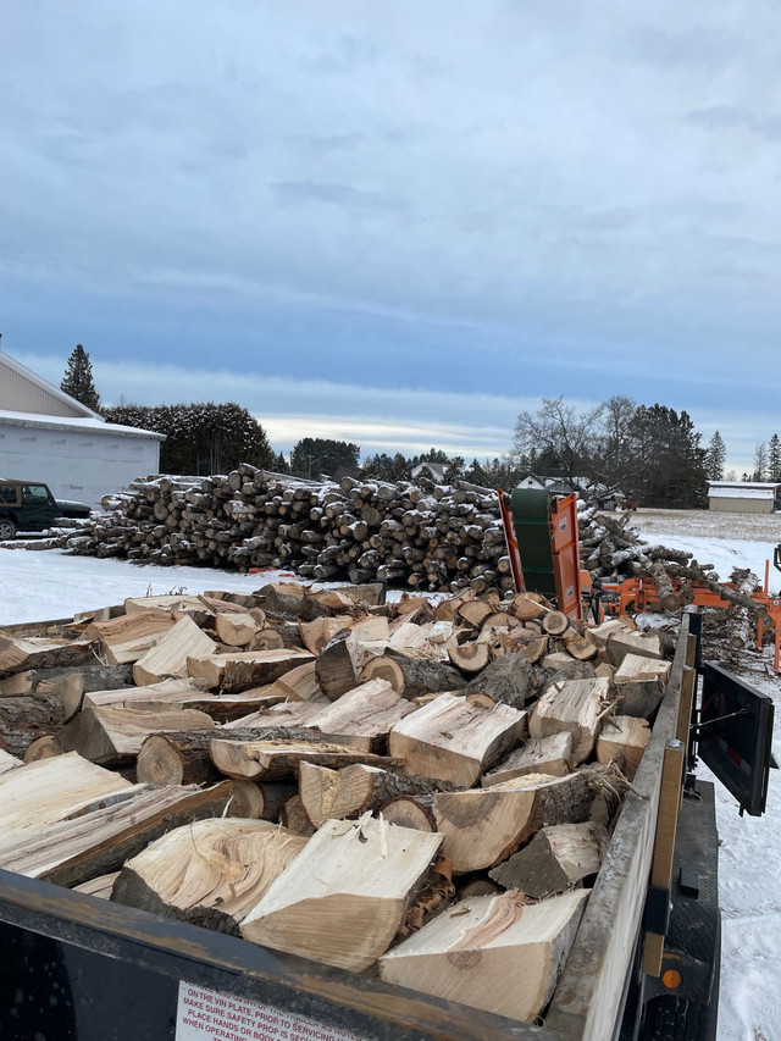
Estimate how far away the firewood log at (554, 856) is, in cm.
175.8
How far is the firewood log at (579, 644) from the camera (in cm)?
435.4
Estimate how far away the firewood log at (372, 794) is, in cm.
198.5
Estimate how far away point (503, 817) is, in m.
1.896
